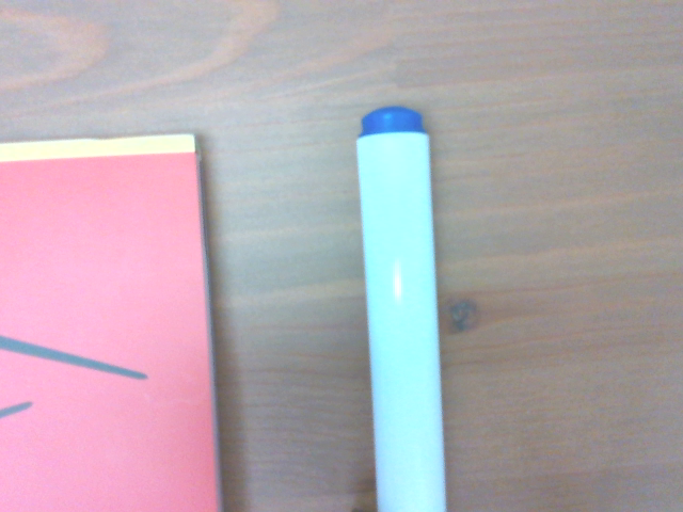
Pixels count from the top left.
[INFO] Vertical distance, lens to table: 144 mm
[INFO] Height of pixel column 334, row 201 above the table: 0 mm
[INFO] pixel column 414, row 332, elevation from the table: 16 mm
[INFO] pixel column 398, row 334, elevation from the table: 16 mm
